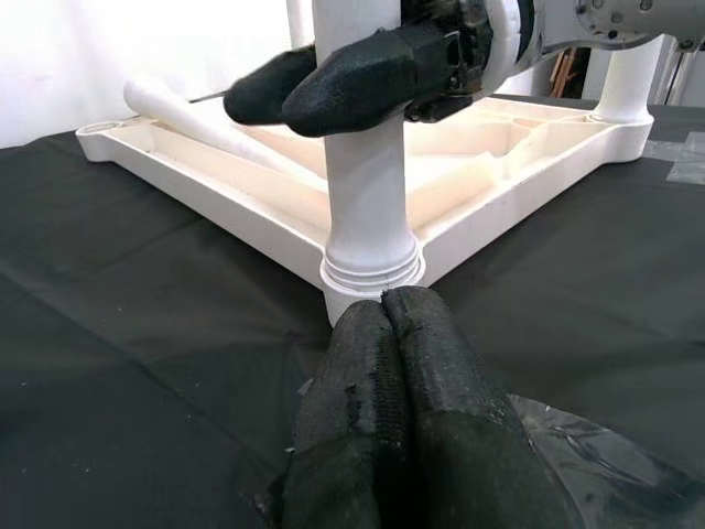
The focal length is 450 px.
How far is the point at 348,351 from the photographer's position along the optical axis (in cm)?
7.1

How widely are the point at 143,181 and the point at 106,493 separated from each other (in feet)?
1.236

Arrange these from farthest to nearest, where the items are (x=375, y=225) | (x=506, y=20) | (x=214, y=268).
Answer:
(x=214, y=268) > (x=375, y=225) > (x=506, y=20)

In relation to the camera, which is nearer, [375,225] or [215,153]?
[375,225]

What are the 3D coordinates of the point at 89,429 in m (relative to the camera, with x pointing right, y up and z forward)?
(-0.130, -0.081, 0.219)

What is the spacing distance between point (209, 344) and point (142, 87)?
38.1cm

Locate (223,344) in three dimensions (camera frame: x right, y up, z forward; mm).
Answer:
(-77, -47, 261)

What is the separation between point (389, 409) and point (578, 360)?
0.683ft

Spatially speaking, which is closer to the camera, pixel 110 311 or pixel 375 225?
pixel 375 225

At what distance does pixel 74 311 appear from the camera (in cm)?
30.0

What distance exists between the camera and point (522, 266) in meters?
0.308

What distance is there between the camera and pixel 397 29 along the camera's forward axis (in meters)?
0.168

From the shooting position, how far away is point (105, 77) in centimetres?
65.0

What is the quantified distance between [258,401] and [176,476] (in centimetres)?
4.8

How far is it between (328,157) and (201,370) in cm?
13.5

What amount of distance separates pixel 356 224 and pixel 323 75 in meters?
0.081

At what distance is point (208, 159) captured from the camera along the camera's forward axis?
45.0cm

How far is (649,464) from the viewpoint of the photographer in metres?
0.185

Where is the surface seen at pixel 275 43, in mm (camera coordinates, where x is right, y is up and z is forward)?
(-150, 411, 840)

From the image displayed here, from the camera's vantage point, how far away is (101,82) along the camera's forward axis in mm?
648

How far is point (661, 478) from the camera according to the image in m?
0.180

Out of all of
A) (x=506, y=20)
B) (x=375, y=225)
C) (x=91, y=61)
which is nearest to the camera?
(x=506, y=20)

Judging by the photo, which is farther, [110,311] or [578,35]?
[110,311]
